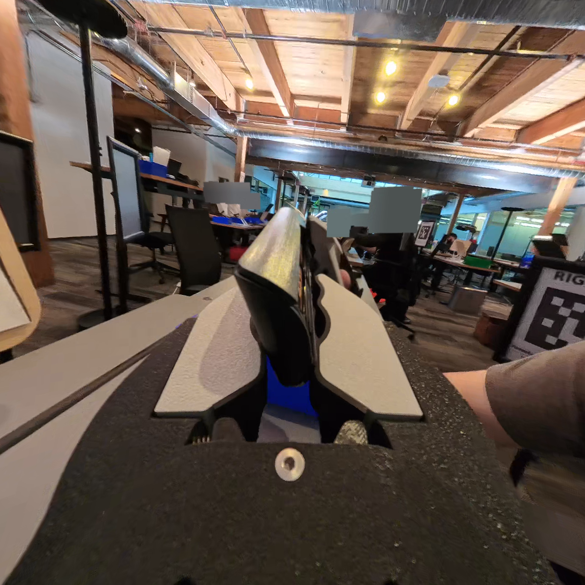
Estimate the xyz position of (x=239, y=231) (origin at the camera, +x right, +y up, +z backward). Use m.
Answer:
(-1.038, 1.212, -4.845)

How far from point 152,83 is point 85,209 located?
2.704 meters

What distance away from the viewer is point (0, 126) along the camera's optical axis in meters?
1.918

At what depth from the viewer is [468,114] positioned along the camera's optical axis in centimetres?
470.0

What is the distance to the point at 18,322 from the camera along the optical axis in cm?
28.0

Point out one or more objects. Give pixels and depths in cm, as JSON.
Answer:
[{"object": "long black plastic remote", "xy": [278, 294], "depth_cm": 6.3}, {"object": "grey tabletop", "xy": [95, 342], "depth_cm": 51.0}]

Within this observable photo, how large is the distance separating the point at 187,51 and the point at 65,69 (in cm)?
196.3

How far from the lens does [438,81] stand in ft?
10.658

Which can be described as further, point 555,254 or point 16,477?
point 555,254

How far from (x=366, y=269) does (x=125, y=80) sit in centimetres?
571.9

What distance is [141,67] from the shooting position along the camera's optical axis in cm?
340.6

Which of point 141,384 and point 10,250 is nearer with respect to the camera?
point 141,384

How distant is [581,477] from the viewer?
1.267m

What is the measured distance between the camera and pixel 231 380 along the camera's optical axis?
0.231 feet

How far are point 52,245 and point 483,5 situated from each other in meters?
5.778

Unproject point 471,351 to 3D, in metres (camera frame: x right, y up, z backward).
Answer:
(1.832, -0.605, -2.507)

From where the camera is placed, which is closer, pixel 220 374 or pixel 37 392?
pixel 220 374

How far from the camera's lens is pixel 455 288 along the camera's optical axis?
3893mm
